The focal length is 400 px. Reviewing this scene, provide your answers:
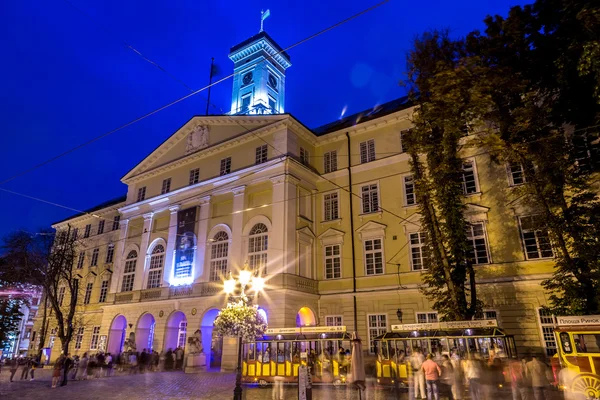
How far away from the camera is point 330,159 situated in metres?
30.9

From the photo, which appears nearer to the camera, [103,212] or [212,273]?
[212,273]

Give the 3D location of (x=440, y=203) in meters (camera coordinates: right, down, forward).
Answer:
(7.09, 0.18, 20.36)

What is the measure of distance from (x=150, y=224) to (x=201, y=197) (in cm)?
690

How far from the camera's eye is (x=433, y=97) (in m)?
19.4

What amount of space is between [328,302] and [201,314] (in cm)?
874

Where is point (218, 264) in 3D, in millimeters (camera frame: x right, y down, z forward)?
(-5990, 4741, 29656)

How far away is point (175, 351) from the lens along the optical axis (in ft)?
94.7

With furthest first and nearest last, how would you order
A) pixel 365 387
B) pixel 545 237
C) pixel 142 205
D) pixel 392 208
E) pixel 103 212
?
pixel 103 212, pixel 142 205, pixel 392 208, pixel 545 237, pixel 365 387

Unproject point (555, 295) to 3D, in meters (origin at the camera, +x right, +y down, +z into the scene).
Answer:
(11.57, 4.32, 18.27)

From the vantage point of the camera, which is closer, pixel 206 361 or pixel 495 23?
pixel 495 23

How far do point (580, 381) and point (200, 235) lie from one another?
25.1 m

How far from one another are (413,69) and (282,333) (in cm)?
1478

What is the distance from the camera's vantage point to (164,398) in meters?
14.8

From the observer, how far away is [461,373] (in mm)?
15336

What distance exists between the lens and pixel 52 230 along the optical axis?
49625 mm

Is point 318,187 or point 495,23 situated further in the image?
point 318,187

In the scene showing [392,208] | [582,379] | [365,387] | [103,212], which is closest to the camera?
[582,379]

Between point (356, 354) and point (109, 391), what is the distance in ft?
35.3

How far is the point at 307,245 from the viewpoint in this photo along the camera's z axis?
2808 cm

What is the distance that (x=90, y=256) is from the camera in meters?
44.0

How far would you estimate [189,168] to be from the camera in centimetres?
3481

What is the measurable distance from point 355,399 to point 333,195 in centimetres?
1744
